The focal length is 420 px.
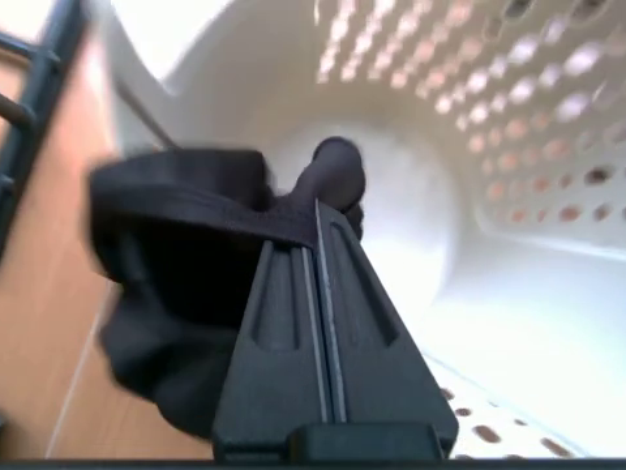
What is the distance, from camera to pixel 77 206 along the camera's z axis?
0.558m

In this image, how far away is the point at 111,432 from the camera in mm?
559

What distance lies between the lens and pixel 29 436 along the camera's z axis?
533mm

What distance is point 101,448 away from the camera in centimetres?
55.4

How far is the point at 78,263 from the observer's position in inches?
22.21

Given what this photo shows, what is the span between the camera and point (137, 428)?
1.858 ft

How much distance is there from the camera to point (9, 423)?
0.531 meters

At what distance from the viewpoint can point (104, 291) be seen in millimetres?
570

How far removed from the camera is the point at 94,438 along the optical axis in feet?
1.818
